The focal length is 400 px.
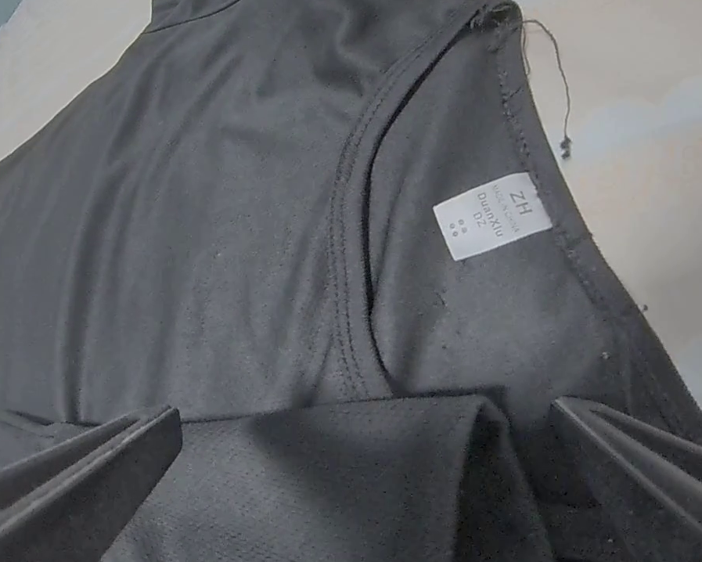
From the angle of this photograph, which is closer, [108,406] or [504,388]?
[504,388]

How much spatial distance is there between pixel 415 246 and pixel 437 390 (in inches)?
1.68

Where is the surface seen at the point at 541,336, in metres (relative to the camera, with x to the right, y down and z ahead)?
(0.050, 0.016, 0.103)

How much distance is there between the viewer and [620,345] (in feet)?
0.30

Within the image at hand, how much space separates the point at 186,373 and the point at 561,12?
19.9 centimetres

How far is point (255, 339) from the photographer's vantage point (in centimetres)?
13.8

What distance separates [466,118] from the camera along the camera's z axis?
12.6 cm

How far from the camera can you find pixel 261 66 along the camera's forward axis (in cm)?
17.7

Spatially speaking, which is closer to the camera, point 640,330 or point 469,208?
point 640,330

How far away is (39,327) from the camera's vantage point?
19.6cm

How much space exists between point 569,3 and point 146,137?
8.68 inches

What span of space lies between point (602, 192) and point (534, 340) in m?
0.05

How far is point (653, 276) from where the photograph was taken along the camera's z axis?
3.77 inches

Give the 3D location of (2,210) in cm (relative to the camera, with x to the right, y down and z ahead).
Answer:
(-28.6, -4.6, 26.6)

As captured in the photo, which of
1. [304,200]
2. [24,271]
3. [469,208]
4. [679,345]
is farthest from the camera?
[24,271]

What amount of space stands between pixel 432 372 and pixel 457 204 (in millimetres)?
50

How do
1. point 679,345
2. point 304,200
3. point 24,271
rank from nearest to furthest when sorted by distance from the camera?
point 679,345, point 304,200, point 24,271

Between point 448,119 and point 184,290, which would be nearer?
point 448,119

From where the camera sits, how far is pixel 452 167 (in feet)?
0.41

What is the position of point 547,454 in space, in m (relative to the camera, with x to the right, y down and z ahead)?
(0.048, 0.044, 0.092)

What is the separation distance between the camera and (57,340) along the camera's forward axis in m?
0.18

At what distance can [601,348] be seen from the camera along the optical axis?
9.4 centimetres
